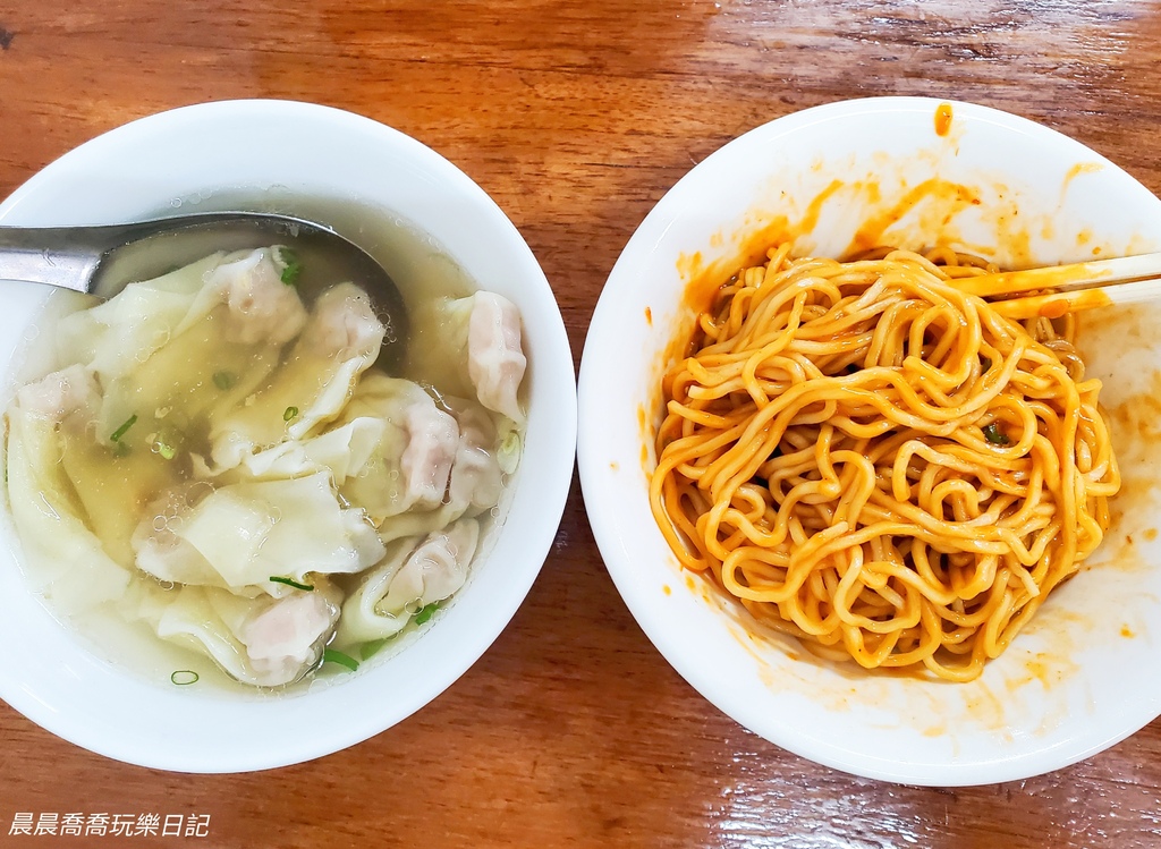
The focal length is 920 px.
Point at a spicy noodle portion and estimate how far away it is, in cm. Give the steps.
Position in the image: (880, 458)
Opposite edges: (664, 378), (1100, 541)
Span in pixels = √((1100 - 664)² + (541 - 378)²) = 465 px
Real span ≈ 12.9 cm
Distance = focal length · real span / span in pixels = 920 · 12.9 / 465 = 25.5 cm
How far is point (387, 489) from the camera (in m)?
0.253
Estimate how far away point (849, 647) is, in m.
0.249
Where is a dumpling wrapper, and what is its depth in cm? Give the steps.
Position in the image: (255, 536)
Opposite edges: (133, 538), (374, 532)
Span in pixels = √((374 - 133)² + (538 - 532)²) = 241 px
Real span ≈ 6.5 cm
Distance = focal length · real span / span in pixels = 920 · 6.5 / 241 = 24.8 cm
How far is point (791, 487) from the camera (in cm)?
26.3
